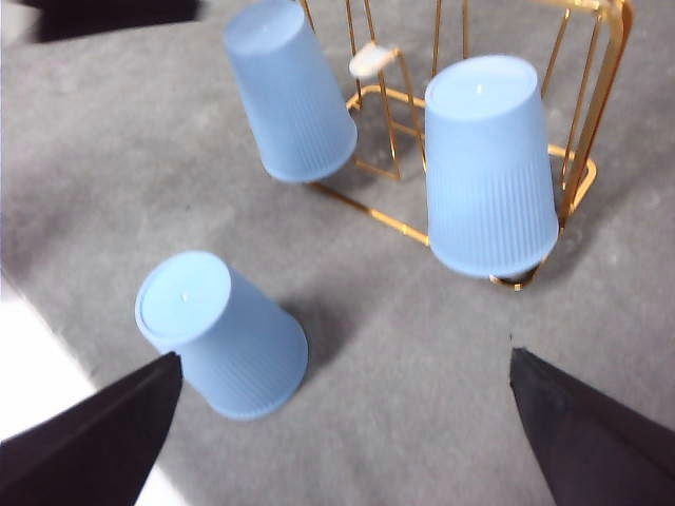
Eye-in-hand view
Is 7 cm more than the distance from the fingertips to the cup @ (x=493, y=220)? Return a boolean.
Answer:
False
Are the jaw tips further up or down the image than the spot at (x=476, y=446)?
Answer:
Up
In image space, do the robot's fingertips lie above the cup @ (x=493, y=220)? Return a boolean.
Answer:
False
